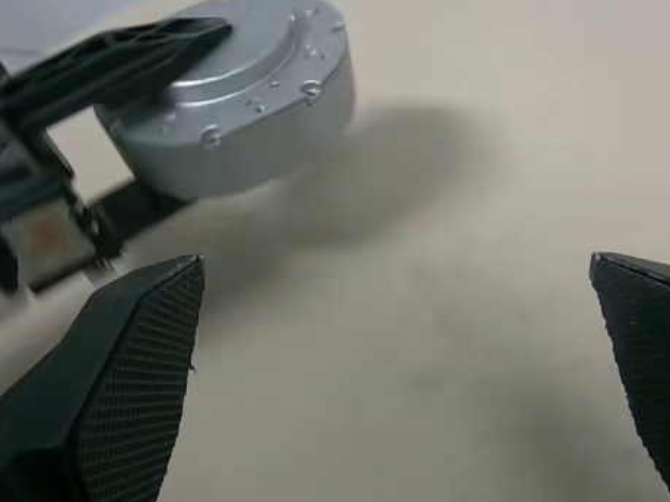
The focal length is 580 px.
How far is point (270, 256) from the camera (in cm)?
23.1
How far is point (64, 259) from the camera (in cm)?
17.3
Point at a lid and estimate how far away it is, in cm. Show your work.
Pixel: (238, 48)
Edges: (126, 163), (344, 18)
Span in pixels = sqrt((344 - 126)**2 + (163 - 18)**2) = 262 px
True span ~ 8.5 cm
Depth = focal length * true span / span in pixels = 580 * 8.5 / 262 = 18.8 cm
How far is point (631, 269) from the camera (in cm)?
9.1
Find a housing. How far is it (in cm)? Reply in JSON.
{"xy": [244, 86], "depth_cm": 17.3}
